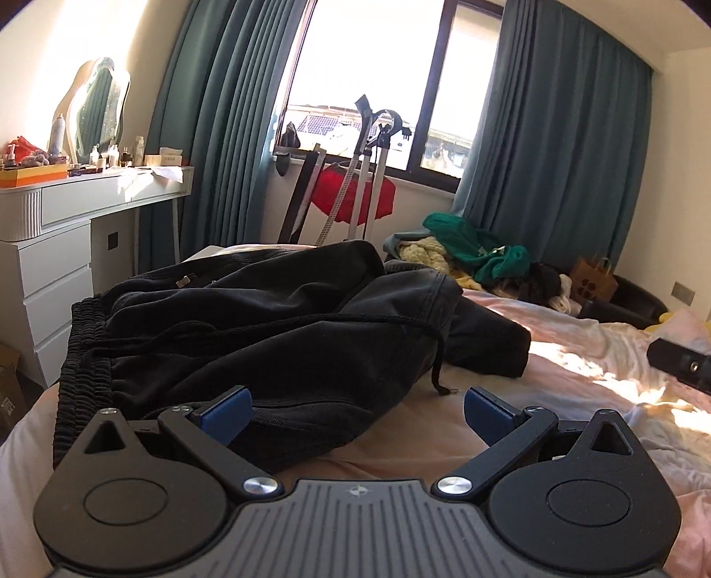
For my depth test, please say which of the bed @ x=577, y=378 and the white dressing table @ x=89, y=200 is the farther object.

white dressing table

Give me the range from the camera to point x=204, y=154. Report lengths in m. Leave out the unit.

1.59

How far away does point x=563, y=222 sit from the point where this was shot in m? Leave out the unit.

1.75

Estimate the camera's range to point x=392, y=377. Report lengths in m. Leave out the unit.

0.31

